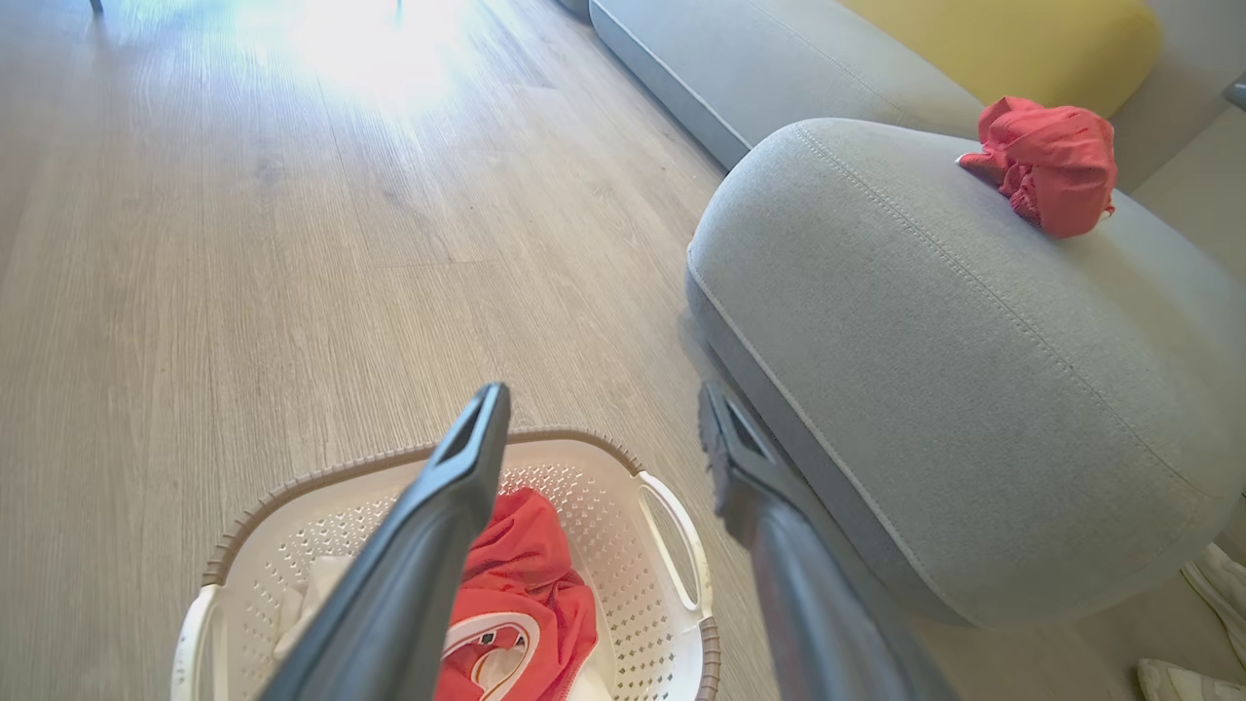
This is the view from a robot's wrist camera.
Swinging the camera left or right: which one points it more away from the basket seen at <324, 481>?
right

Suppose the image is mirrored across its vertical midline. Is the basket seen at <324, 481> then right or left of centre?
right

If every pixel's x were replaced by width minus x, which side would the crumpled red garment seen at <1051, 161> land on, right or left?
left

